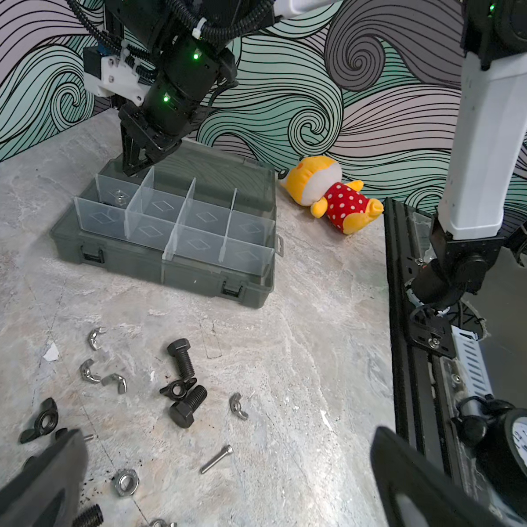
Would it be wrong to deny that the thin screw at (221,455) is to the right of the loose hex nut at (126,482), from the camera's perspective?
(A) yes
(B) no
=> A
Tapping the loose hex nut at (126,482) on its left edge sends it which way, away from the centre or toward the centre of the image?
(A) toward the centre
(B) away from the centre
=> A
